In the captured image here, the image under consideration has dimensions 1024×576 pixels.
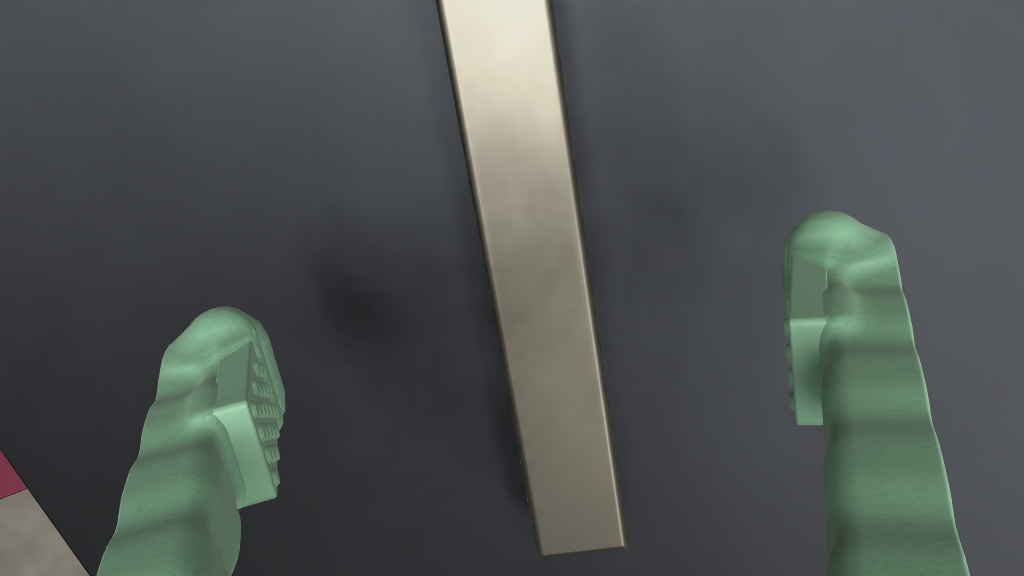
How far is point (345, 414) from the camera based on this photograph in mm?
240

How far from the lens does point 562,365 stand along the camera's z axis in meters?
0.213

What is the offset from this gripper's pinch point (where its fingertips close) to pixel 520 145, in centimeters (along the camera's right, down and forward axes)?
(-0.1, -3.7, 2.1)

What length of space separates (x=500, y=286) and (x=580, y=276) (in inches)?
0.73

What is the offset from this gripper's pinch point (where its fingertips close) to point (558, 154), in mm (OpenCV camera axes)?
(8, -35, 22)

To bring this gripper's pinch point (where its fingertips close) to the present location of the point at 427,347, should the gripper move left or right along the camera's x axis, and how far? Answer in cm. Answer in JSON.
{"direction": "left", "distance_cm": 2.4}

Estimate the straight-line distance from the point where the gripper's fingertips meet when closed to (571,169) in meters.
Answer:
0.041

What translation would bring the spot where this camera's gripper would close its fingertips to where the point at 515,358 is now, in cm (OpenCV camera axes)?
(-0.2, 1.1, 4.0)

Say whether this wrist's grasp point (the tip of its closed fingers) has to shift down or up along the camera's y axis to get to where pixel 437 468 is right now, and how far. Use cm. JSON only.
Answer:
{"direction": "down", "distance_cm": 4.4}

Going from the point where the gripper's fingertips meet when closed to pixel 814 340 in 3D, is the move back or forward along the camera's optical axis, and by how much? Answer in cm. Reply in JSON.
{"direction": "back", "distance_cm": 4.3}

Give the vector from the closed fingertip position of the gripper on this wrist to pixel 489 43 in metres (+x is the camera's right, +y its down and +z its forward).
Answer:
(-0.007, -0.057, 0.014)

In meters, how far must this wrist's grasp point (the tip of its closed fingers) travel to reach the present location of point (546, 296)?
0.034

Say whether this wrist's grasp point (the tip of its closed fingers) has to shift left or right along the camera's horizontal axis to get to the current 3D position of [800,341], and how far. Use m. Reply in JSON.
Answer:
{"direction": "right", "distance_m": 0.040}

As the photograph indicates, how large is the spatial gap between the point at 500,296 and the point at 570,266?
18 mm

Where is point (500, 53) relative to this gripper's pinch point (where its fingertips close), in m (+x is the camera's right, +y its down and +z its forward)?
(-0.005, -0.055, 0.015)

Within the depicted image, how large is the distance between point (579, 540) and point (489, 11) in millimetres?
132

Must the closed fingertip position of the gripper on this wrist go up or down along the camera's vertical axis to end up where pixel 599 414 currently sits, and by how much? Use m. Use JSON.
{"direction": "down", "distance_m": 0.025}

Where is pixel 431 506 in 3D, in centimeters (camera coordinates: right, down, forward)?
(-2.2, 6.1, 25.0)

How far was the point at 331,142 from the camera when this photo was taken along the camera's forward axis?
21.4 centimetres

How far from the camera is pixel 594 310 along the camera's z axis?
0.685 feet
